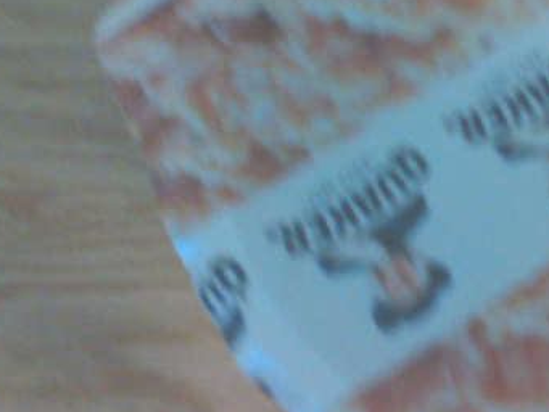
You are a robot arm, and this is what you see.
Looking at this photo, what's the depth of the spot at [20, 282]? Report lengths in centimetres. Digits only. 22.6
Give the depth of the spot at [126, 158] relative to the camera. Report lengths in centimetres. Digits only. 22.5
The spot at [86, 156] is how far from the spot at [108, 240]? Report lengths in centimetres. Digits only. 2.0
Depth of the spot at [61, 94] from the viewer? Report lengths in centimetres. Digits only. 22.7
In this image, is the spot at [108, 240] over 10 centimeters away from the camera? Yes
